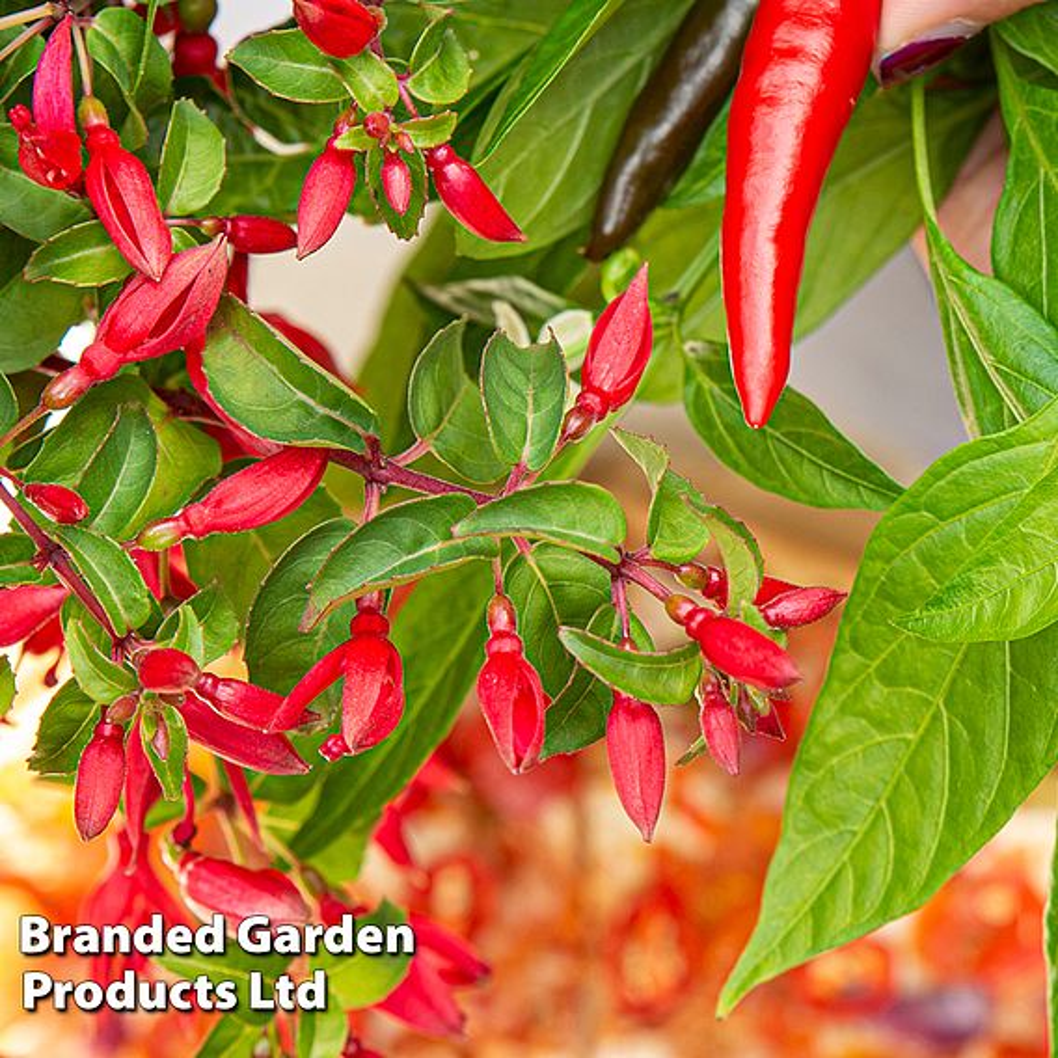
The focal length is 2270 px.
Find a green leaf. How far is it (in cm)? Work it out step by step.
Pixel: (429, 705)
Opposite edges: (313, 854), (485, 567)
Span in the image = √((485 − 313)² + (854 − 567)²) = 335 px
True span ≈ 4.9 cm
Depth = focal length × true span ÷ span in the image = 2270 × 4.9 ÷ 335 = 33.2 cm
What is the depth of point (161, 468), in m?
0.265
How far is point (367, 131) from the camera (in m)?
0.252
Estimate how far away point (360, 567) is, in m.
0.237
